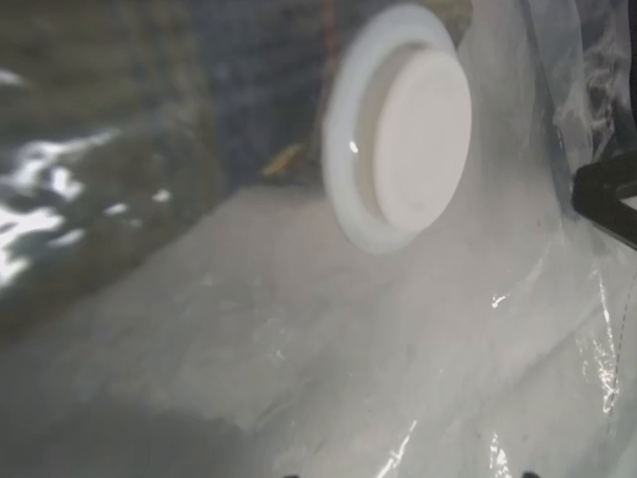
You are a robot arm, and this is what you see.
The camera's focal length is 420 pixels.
1. Along the direction of approach, how far does the cap at <401, 147> lie ahead of the tips?
1.1 inches ahead.
2. Could you tell me the side and height adjustment to line the gripper up with the cap at <401, 147>?
Move 0.3 inches right and 2.4 inches up.
